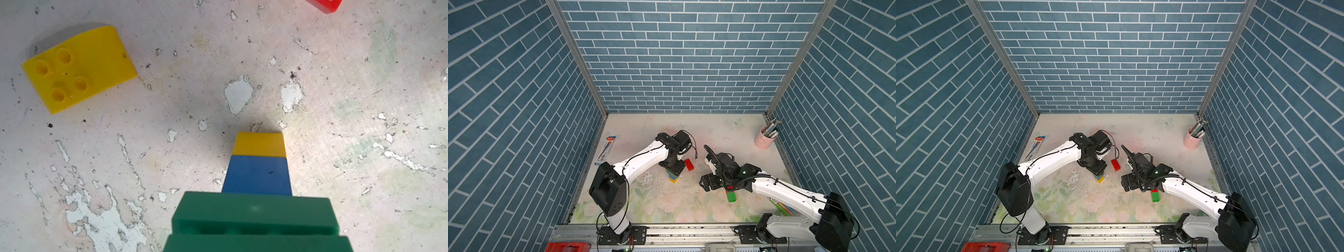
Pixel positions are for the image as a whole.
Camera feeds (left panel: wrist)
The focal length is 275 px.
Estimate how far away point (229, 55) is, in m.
0.17
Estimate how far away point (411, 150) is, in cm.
19.4
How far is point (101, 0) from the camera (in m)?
0.17
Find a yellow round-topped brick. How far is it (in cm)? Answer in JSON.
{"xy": [79, 68], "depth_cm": 16.1}
